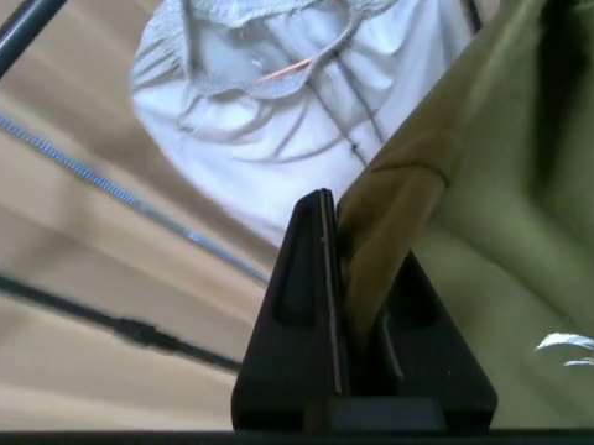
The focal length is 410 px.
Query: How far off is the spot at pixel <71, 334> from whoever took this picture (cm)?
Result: Looks like 76.4 centimetres.
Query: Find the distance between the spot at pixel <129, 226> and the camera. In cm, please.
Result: The depth is 69.5 centimetres.
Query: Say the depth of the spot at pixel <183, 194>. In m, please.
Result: Its depth is about 0.747 metres.
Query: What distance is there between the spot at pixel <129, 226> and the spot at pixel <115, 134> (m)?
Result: approx 0.162 metres
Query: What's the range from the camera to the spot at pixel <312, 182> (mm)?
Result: Its depth is about 664 millimetres.
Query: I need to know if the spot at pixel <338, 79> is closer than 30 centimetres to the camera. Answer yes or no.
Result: No.
